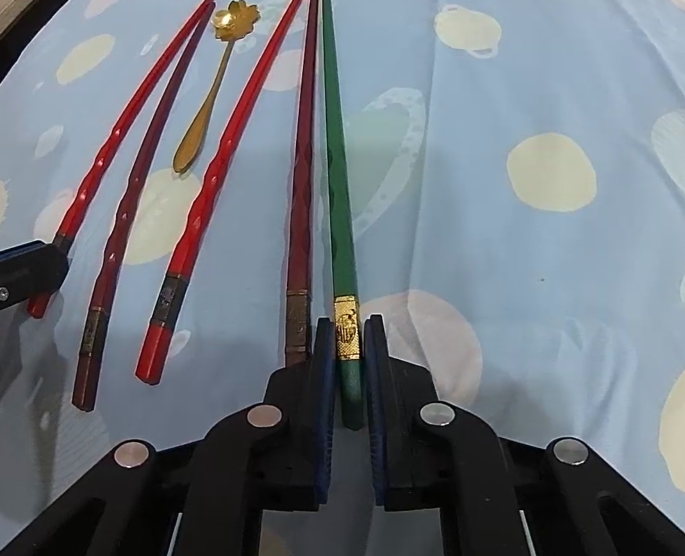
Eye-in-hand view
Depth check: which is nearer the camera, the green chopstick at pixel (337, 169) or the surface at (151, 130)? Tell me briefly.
The green chopstick at pixel (337, 169) is the nearer one.
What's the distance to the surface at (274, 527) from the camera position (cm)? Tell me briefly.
Around 11.0 cm.
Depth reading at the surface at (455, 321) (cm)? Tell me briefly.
Its depth is about 12.5 cm.
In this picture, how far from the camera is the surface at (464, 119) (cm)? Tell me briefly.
Roughly 15.2 cm.
